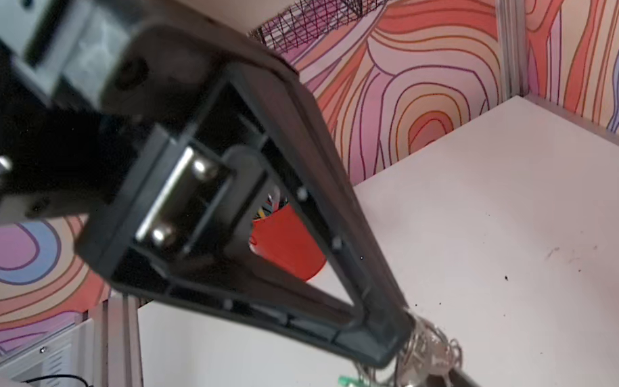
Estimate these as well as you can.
Q1. Find the real distance, not the image one, between the spot at (48,70) and the spot at (237,114). Measure in millimeters. Digits only.
A1. 39

Q2. How far is the spot at (487,105) from the spot at (498,128) (millimeters)? Digits only.
A2. 113

Q3. Report the point-to-point distance between the spot at (578,258) and the spot at (103,306). Measure in millimeters. Digits only.
A3. 668

Q4. Ranking the spot at (48,70) and the spot at (487,105) by distance from the camera, which comes out farther?
A4. spot at (487,105)

Q5. i need the depth for the spot at (498,128)
Measure in millimeters. Digits only.
A5. 735

Q6. When you look at this photo, can you tell me which of the two, the spot at (103,306) or the spot at (30,139), is positioned farther away from the camera that took it?
A6. spot at (103,306)

Q7. What's the distance from my viewpoint to the spot at (578,258) (millimeters)? Digits only.
A7. 487

Q8. What's the depth of the spot at (237,114) in this frame (millimeters)? Digits only.
A8. 126

